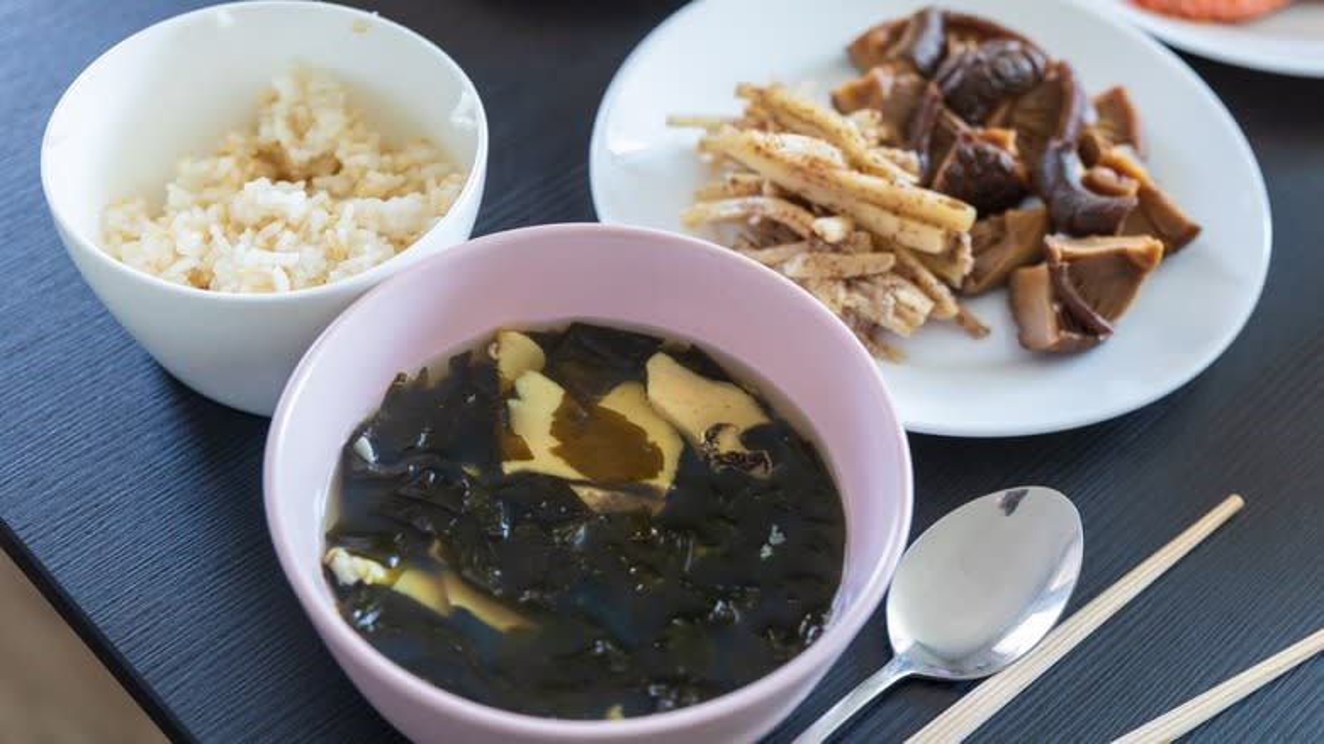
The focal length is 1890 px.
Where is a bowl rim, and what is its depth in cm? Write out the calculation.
Position in the image: (589, 727)
Edges: (269, 524), (910, 518)
Size in pixels = sqrt((910 - 269)^2 + (524 - 518)^2) = 641 px
True size ≈ 13.0 cm
Depth = focal length * true size / size in pixels = 1890 * 13.0 / 641 = 38.3 cm
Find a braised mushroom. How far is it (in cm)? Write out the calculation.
Position in the image: (1080, 289)
Edges: (1019, 328), (1156, 240)
Size in pixels = sqrt((1156 - 1019)^2 + (328 - 240)^2) = 163 px
True size ≈ 4.6 cm
Depth = focal length * true size / size in pixels = 1890 * 4.6 / 163 = 53.3 cm
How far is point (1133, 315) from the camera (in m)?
0.532
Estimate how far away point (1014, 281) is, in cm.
53.5
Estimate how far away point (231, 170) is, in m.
0.485
